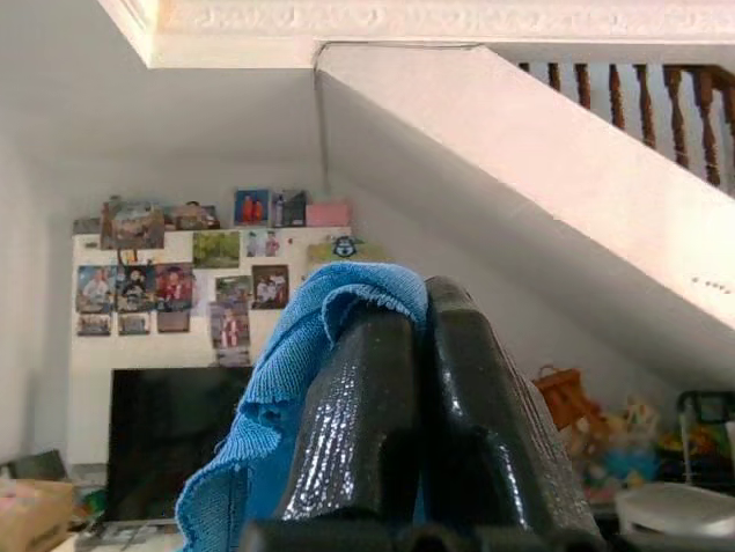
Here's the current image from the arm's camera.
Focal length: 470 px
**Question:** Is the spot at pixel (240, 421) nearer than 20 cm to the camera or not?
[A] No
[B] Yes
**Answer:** [B] Yes

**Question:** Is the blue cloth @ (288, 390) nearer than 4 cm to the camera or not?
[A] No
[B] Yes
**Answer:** [A] No

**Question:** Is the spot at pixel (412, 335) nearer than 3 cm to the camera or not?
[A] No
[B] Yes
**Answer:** [A] No

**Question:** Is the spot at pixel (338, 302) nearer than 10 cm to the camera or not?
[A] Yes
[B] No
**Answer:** [A] Yes

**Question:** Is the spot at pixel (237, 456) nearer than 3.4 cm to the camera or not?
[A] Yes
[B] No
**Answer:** [B] No

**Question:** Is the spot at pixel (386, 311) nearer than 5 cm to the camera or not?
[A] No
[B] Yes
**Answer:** [A] No

